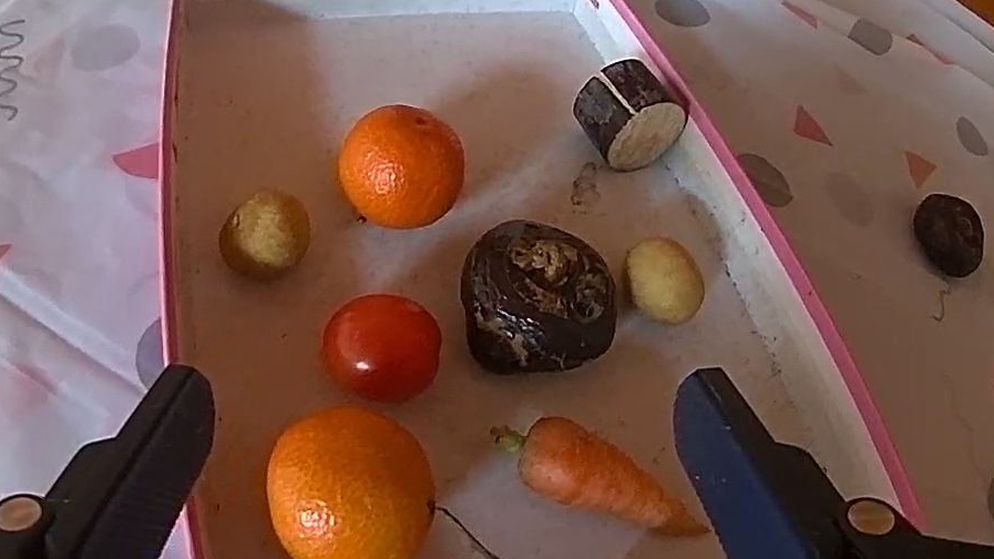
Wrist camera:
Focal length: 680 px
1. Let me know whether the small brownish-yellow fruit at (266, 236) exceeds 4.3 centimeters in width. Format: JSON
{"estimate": false}
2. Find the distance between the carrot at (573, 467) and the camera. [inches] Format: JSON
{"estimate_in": 6.1}
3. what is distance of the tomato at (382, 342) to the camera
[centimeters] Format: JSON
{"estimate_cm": 16.6}
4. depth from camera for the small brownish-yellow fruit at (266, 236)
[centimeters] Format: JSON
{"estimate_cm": 18.1}
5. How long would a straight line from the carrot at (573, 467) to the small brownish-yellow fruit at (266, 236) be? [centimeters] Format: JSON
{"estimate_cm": 10.1}
